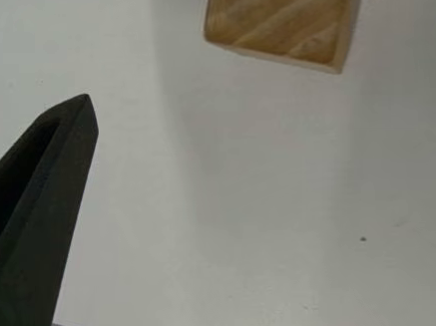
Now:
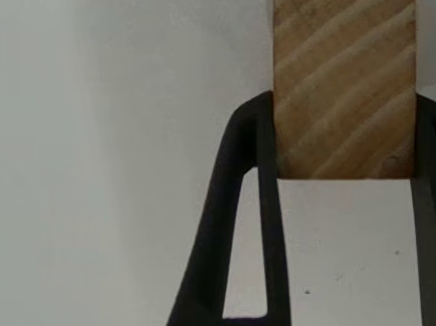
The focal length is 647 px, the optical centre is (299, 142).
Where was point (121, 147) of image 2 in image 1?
[195, 68]
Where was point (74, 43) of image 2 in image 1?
out of view
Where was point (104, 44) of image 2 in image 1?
out of view
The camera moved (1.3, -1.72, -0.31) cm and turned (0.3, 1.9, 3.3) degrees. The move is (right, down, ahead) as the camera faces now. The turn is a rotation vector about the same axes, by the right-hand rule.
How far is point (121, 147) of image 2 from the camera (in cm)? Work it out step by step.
Match in image 1: (195, 68)
Lens distortion: small
With the camera's turn undone = (195, 68) rotated by (-0.3, -1.9, -3.3) degrees = (169, 78)
Disparity in y = 78 - 147 = -69 px
Pixels from centre = 78 - 142 = -64 px
Depth = (focal length × move down - pixels from centre × move ahead) / disparity = (647 × (-1.72) - (-64) × (-0.31)) / (-69) = (-1112.84 - 19.84) / (-69) = -1132.68 / (-69) = 16.4 cm
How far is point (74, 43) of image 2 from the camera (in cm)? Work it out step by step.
Match in image 1: out of view, so can't triangulate
Depth by eye ≈ 14.0 cm
